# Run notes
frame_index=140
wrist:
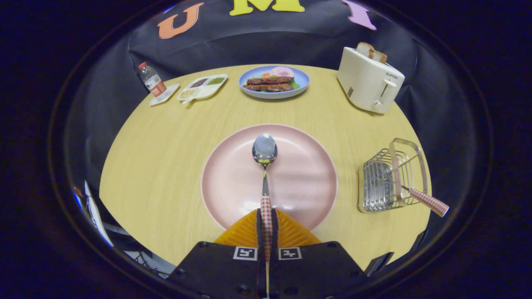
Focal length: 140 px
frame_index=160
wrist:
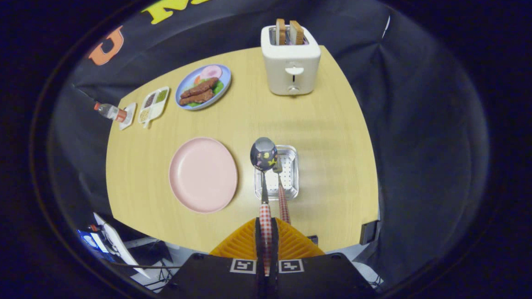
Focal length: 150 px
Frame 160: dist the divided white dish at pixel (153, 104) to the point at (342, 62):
94.0 cm
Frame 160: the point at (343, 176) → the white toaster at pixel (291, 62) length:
31.3 cm
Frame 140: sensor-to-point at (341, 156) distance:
22.4 cm
